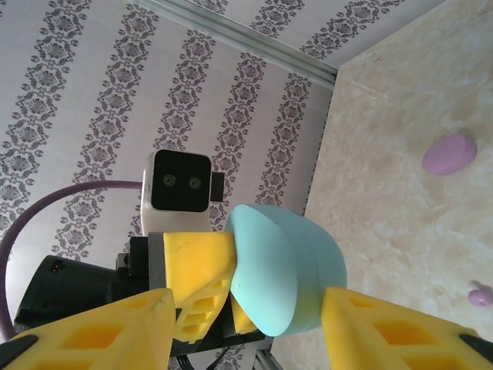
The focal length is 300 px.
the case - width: 4 centimetres.
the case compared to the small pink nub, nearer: The case.
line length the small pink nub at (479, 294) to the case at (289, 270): 33 centimetres.
